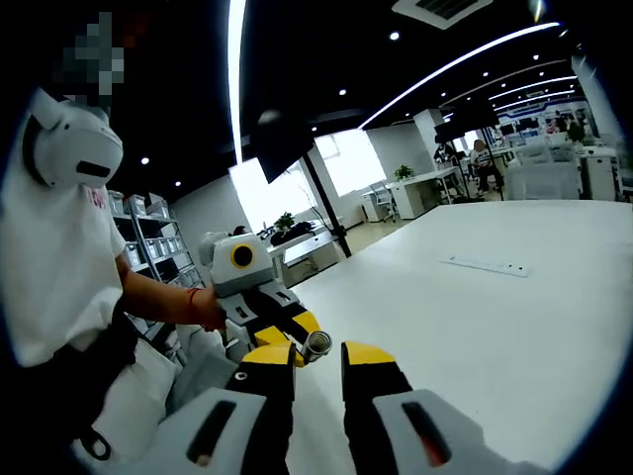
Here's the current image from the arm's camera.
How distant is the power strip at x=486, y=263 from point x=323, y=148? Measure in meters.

about 5.17 metres

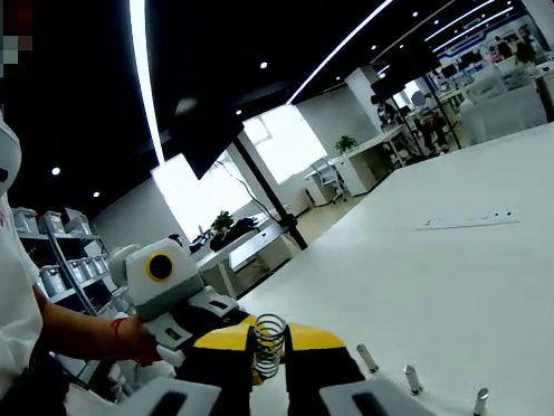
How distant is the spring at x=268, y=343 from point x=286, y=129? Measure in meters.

about 5.68 metres

